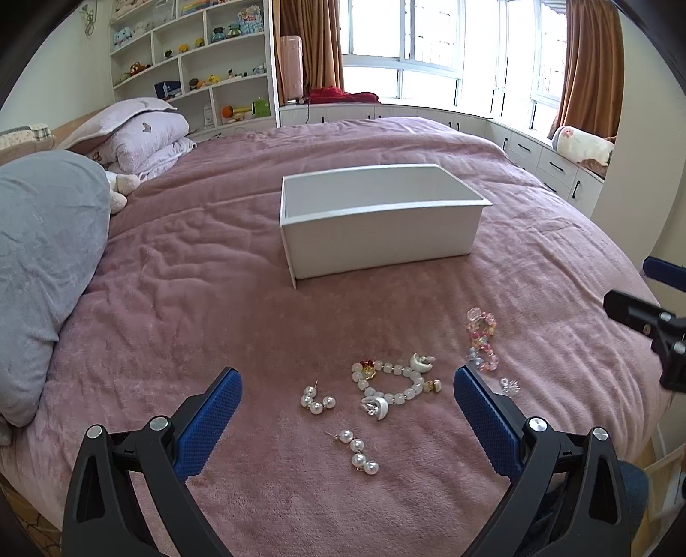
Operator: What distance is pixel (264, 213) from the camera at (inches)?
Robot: 20.3 inches
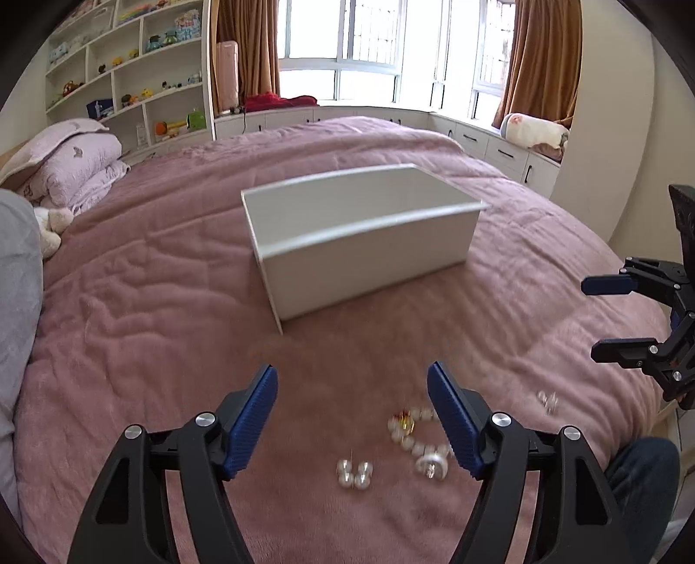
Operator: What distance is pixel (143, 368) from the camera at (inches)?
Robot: 9.1 inches
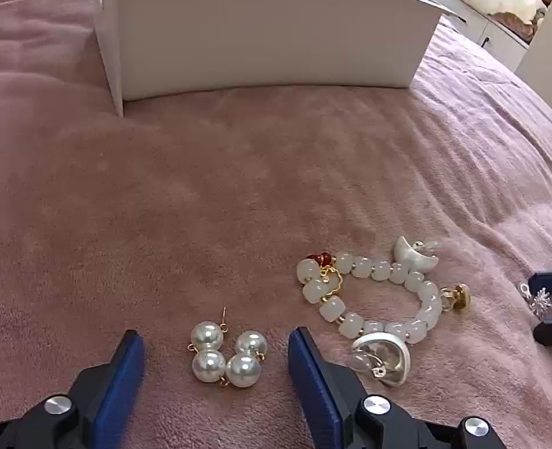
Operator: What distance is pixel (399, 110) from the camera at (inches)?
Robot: 11.2 inches
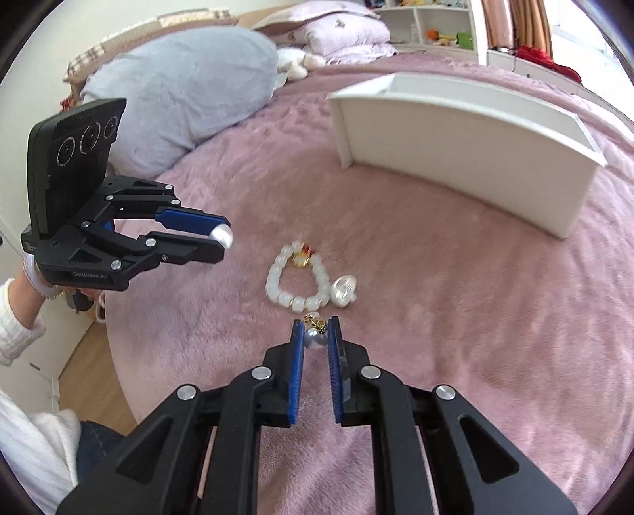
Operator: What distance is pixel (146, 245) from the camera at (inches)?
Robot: 4.8 inches
